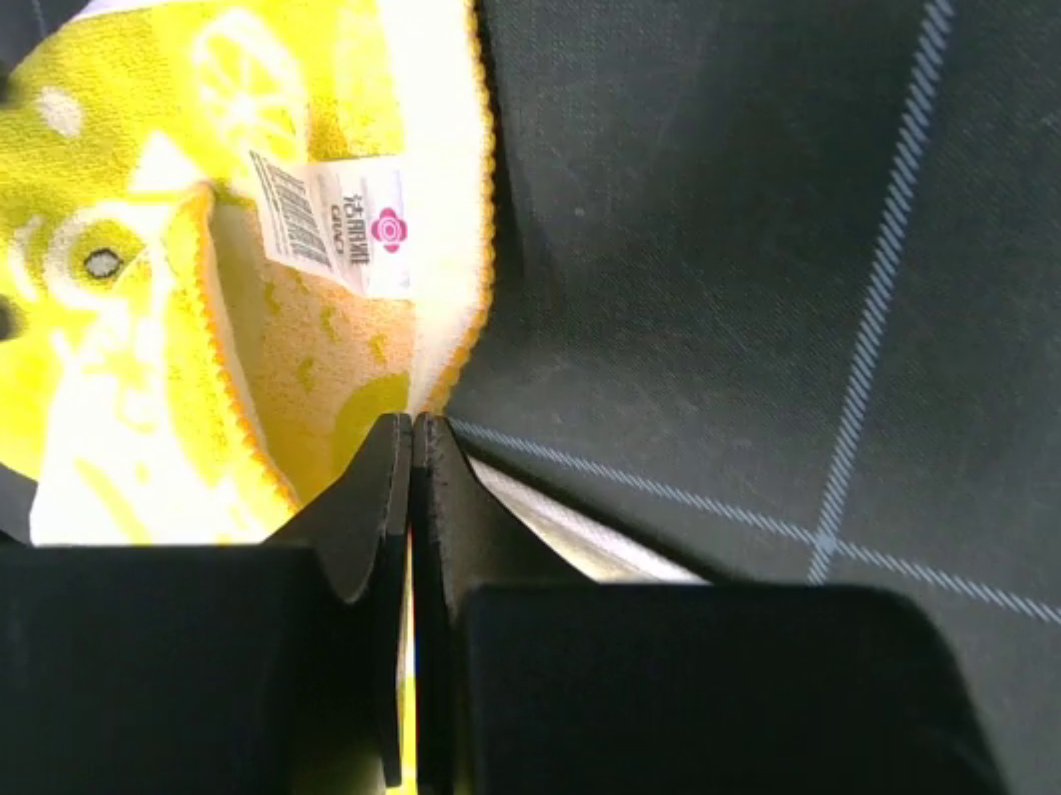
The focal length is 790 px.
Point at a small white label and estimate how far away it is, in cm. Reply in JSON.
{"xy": [332, 216], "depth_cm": 17.4}
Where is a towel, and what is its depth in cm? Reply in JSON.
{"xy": [220, 206], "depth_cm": 19.4}
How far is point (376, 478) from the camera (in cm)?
10.8
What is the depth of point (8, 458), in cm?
28.2
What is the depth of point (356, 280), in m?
0.18
